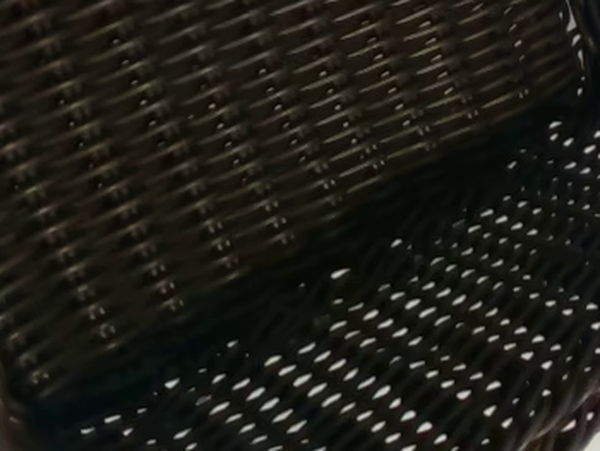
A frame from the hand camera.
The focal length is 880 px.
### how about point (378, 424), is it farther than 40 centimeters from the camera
nope

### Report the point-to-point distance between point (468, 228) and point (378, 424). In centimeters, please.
10.1

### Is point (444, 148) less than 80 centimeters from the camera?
yep

